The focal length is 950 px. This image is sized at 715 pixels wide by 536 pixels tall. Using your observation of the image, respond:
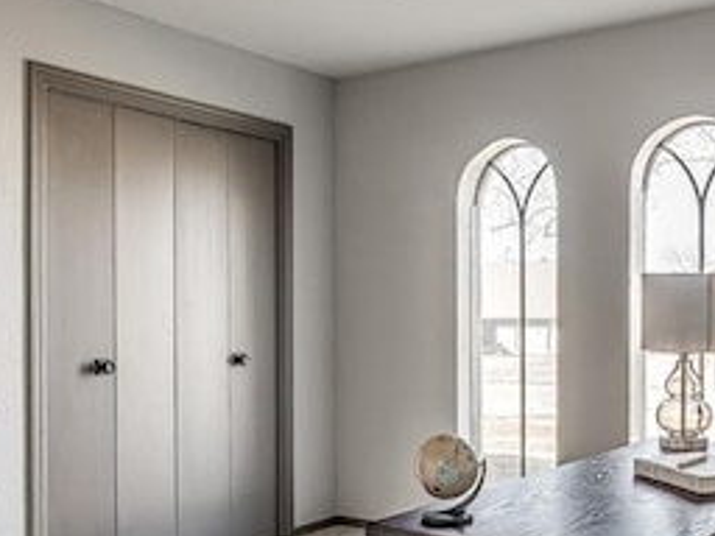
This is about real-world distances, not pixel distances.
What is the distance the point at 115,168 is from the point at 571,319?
2.12m

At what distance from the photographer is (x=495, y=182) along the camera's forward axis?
4.87 m

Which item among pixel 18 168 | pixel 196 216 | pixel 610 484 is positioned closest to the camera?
pixel 610 484

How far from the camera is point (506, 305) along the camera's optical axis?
15.7ft

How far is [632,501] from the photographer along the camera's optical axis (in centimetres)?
180

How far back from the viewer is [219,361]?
474 centimetres

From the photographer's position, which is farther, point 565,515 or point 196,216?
point 196,216

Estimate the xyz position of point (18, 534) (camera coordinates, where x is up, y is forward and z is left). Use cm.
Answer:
(-105, 384, 130)

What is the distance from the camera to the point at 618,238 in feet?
13.9

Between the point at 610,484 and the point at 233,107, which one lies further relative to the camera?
the point at 233,107

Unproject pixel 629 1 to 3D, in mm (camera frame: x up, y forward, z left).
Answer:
(1104, 3948, -1140)

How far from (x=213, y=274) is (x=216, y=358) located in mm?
405

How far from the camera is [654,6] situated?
4.00 m

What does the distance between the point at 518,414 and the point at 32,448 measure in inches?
88.1

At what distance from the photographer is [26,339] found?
391 centimetres

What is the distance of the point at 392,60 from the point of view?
496cm

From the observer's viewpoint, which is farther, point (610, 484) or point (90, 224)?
point (90, 224)

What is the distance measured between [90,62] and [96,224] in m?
0.67

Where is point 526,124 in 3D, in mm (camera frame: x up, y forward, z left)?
(689, 4605, -827)

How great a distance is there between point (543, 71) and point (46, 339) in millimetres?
2516

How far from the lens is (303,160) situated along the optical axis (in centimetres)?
518

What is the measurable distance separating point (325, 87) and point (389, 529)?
400cm

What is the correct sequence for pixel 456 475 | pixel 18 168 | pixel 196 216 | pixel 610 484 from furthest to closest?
pixel 196 216
pixel 18 168
pixel 610 484
pixel 456 475
